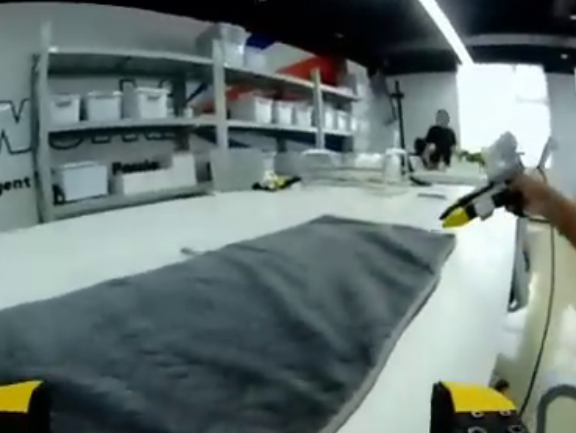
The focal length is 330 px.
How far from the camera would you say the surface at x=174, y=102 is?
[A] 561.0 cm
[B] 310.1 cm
[B]
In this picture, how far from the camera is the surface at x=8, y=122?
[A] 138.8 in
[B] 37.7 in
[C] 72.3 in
[C]
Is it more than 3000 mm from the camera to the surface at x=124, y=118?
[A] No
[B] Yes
[A]
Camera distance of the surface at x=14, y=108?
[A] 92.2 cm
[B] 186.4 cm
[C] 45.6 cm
[B]
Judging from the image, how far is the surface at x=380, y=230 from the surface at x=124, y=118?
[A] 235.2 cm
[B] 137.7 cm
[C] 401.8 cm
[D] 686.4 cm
[A]
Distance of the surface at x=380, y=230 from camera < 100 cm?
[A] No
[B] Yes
[B]
